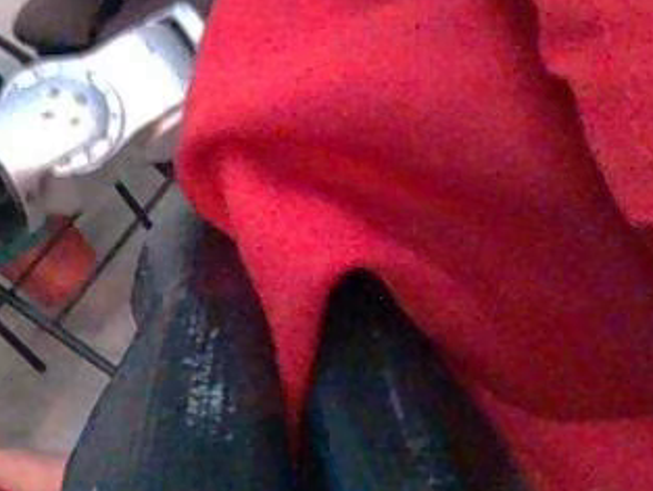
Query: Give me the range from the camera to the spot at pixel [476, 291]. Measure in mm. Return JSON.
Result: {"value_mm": 70}
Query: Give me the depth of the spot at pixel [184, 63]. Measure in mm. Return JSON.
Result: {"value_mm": 322}
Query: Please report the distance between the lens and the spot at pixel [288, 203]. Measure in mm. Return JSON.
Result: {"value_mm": 68}
